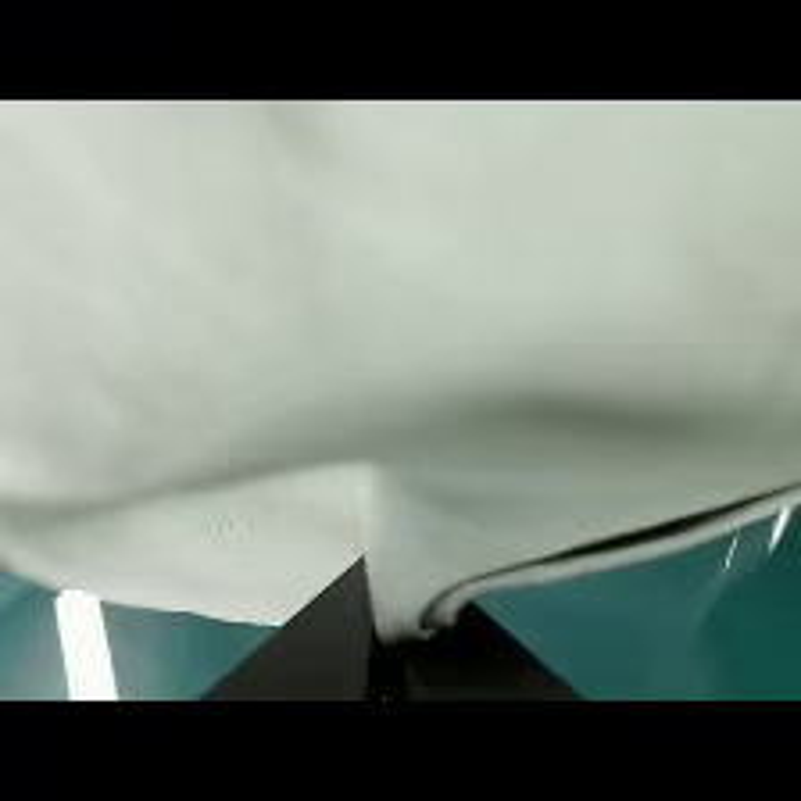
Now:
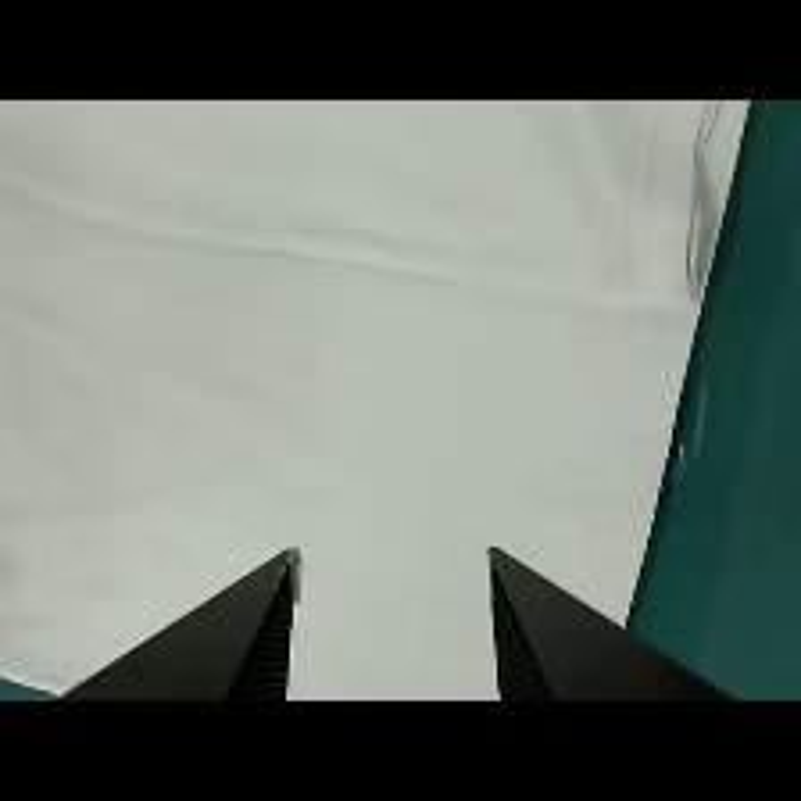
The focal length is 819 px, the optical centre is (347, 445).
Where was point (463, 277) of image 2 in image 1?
out of view
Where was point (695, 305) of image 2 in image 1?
out of view
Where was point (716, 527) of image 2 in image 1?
out of view
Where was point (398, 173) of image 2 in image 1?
out of view
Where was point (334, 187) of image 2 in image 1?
out of view
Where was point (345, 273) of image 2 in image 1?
out of view
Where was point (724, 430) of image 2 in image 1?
out of view
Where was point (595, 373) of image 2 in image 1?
out of view
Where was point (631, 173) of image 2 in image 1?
out of view
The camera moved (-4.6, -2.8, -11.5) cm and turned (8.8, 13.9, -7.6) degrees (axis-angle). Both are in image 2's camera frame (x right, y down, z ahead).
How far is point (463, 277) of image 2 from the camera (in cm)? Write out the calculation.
In image 1: out of view, so can't triangulate
Estimated depth: about 31.9 cm
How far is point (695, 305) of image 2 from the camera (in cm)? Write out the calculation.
In image 1: out of view, so can't triangulate
Estimated depth: about 30.0 cm
